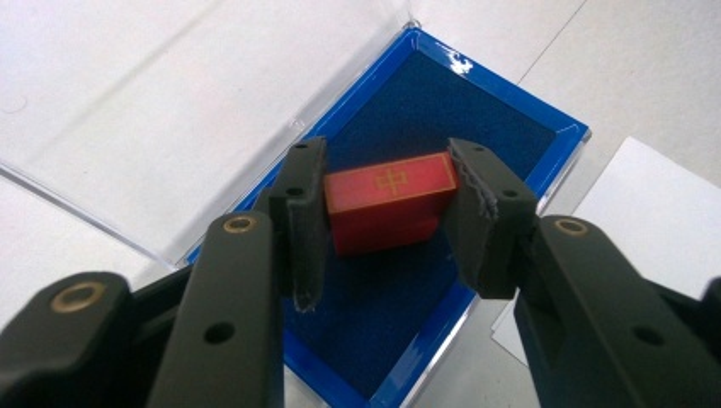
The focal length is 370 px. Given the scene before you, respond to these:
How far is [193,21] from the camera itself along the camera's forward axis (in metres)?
0.181

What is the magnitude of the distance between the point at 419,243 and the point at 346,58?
0.097 metres

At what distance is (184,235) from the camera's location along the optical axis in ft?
0.475

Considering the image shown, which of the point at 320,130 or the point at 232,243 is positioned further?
the point at 320,130

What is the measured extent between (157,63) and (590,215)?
0.201 m

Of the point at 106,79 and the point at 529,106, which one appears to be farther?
the point at 106,79

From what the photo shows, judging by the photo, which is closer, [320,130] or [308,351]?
[308,351]

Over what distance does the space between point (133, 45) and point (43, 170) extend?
7.1cm

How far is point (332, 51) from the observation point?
17.3 cm

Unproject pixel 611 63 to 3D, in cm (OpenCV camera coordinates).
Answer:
(11.4, -6.4, 16.7)

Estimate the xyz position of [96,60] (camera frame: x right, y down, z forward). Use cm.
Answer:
(-12.7, -6.9, 17.5)

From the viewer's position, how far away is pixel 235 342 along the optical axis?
2.01 inches

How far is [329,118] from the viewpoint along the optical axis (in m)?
0.140

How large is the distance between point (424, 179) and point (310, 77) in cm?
9.4

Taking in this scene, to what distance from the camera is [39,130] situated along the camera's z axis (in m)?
0.163

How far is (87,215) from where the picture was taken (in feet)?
0.490

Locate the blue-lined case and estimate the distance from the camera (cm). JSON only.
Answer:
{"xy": [476, 109], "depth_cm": 14.4}

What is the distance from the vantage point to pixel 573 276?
6.3 cm
